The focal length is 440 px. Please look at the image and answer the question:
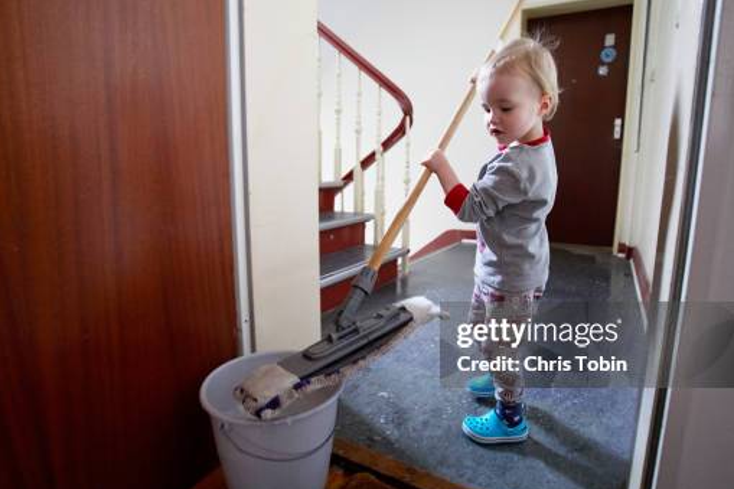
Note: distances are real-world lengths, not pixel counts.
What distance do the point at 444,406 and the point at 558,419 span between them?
0.30 m

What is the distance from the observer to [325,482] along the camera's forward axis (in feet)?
2.84

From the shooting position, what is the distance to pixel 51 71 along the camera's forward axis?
578 mm

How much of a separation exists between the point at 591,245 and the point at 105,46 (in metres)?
3.38

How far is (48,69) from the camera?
57cm

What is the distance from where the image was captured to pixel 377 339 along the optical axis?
0.89 m

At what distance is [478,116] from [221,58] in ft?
9.16

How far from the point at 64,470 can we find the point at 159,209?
1.38 feet

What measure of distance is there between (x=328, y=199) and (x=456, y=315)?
905 millimetres

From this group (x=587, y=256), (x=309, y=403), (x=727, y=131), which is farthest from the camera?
(x=587, y=256)

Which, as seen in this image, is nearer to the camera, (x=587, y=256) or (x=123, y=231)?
(x=123, y=231)

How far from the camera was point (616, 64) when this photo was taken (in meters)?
3.05

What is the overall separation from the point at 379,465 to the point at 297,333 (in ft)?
1.22

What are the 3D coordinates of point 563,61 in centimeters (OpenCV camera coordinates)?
(142, -133, 320)

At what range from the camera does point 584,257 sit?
2.98 meters

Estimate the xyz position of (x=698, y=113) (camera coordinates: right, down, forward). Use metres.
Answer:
(0.41, -0.16, 0.55)

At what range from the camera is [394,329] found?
93 centimetres

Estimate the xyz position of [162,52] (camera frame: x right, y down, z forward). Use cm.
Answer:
(-34, -32, 72)

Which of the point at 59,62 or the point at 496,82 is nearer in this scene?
the point at 59,62

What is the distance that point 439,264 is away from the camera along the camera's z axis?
2860mm

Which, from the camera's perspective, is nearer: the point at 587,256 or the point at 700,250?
the point at 700,250

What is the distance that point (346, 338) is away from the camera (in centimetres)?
88

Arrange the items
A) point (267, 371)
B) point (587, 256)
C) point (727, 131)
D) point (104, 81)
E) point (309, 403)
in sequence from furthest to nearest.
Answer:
point (587, 256)
point (309, 403)
point (267, 371)
point (104, 81)
point (727, 131)
